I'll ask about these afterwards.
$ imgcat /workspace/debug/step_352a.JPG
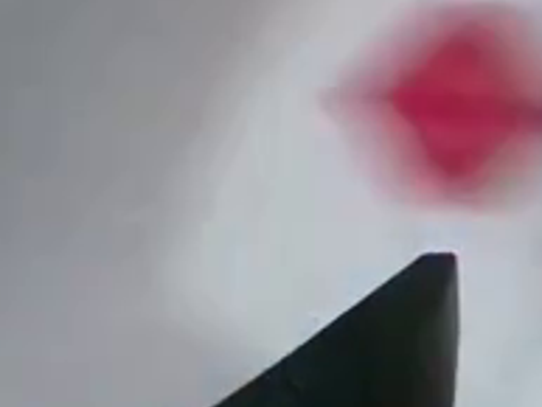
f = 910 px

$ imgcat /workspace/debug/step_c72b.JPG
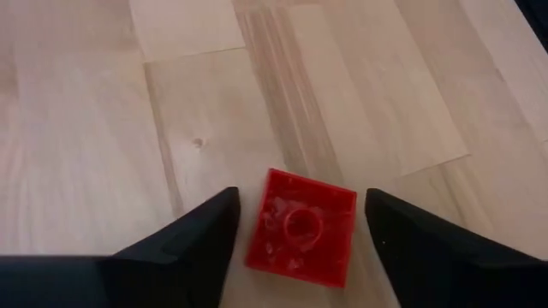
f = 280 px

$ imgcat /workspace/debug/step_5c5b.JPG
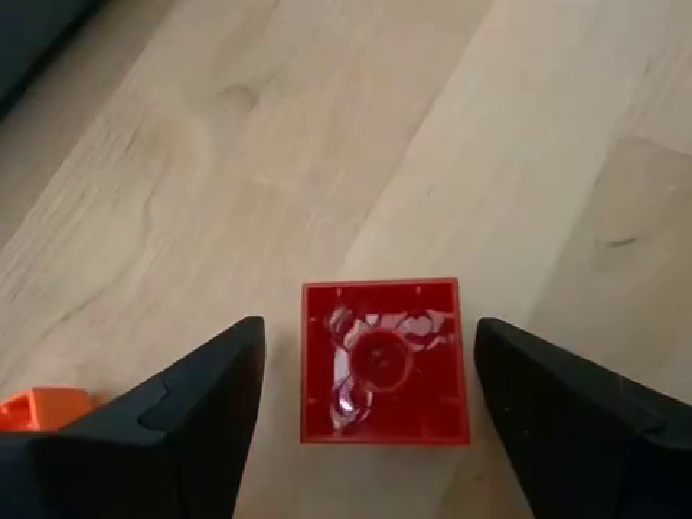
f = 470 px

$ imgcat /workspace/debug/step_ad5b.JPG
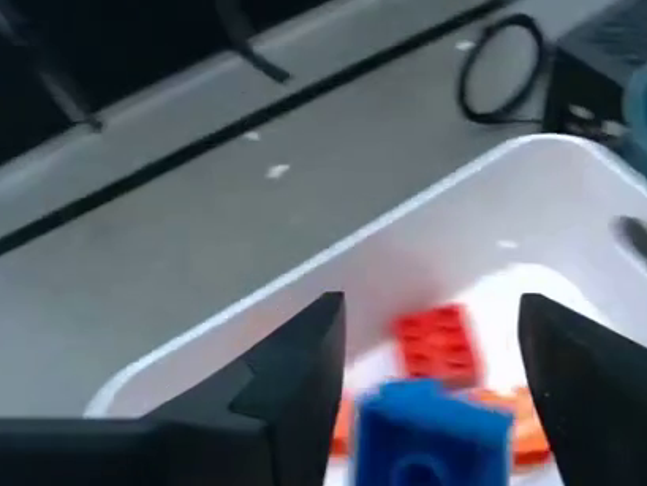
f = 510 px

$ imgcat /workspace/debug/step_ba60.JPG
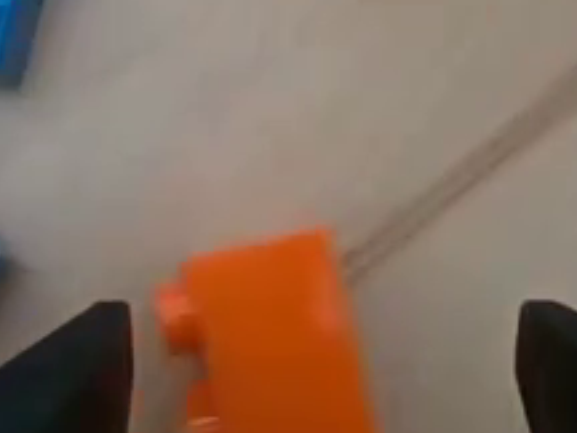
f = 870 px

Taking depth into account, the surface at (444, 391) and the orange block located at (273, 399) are 4.4 centimeters apart.
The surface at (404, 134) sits 15.4 centimeters from the camera.
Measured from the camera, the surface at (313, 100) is 15.1 centimeters away.
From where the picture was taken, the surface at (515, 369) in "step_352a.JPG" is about 20.6 centimeters away.
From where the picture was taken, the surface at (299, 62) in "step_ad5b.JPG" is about 167.4 centimeters away.
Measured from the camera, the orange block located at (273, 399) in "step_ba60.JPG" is 12.2 centimeters away.
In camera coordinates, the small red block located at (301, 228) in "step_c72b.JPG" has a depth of 8.8 centimeters.
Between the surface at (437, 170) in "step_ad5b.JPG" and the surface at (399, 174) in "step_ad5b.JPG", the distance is 10.0 centimeters.
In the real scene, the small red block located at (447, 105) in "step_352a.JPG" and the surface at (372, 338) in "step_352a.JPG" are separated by 13.3 centimeters, point to point.
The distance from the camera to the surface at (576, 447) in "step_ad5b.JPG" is 7.8 centimeters.
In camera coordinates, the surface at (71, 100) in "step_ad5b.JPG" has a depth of 164.1 centimeters.
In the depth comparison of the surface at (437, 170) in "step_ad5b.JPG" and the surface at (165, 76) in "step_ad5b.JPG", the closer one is the surface at (437, 170) in "step_ad5b.JPG".
